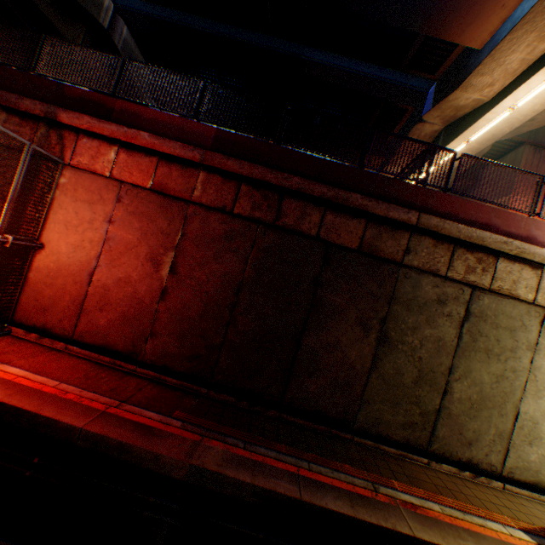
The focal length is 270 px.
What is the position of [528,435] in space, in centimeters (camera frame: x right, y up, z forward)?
(676, -431, 720)

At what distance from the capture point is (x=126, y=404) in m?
5.79

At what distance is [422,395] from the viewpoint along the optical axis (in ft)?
23.9

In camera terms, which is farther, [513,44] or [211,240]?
[513,44]

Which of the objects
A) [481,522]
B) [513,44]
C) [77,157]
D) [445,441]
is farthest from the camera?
[513,44]

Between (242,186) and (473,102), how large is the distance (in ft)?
37.2

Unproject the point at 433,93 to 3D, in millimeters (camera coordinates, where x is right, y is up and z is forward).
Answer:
(7985, 8870, 13484)

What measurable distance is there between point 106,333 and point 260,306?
4305 mm

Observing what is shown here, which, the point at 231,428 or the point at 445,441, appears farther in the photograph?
the point at 445,441

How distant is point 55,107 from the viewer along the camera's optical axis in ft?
24.9

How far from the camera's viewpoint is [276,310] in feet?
24.5

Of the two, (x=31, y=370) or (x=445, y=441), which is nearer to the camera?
(x=31, y=370)

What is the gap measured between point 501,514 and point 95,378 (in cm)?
956

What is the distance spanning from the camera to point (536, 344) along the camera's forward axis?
7.27 meters

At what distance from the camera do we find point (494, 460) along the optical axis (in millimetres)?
7203

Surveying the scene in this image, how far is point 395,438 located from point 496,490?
261cm

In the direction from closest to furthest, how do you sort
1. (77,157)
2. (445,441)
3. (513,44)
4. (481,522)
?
(481,522) < (445,441) < (77,157) < (513,44)

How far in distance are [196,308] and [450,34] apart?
13164 millimetres

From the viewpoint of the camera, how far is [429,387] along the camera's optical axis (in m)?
7.29

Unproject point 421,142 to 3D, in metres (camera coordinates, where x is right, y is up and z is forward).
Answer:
(4.26, 3.70, 7.76)

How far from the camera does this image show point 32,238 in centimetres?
741

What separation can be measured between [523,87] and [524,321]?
27.4 feet

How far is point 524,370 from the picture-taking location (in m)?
7.27
